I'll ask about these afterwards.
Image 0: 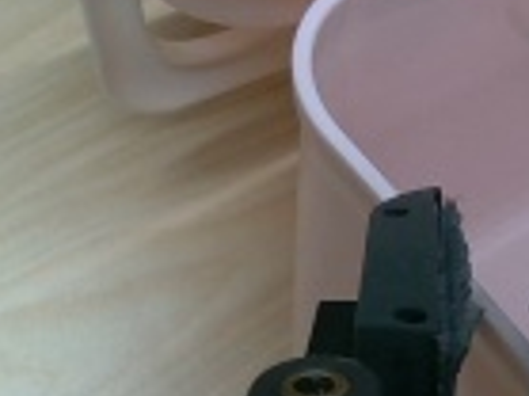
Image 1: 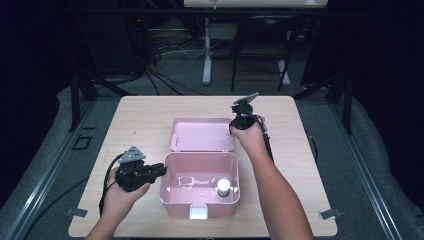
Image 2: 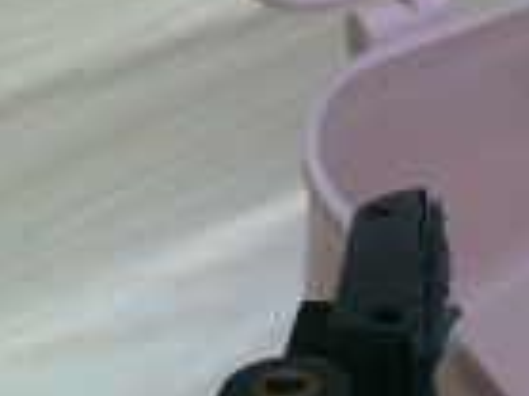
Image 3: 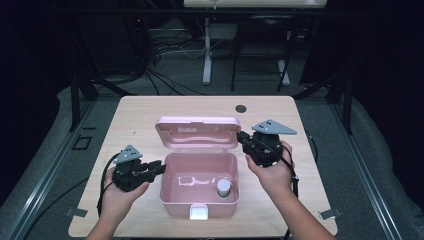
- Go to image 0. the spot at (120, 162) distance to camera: 27.3 centimetres
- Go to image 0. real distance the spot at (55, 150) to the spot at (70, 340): 6.6 centimetres
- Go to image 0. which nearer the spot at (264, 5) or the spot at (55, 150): the spot at (264, 5)
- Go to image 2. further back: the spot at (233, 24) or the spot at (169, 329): the spot at (233, 24)
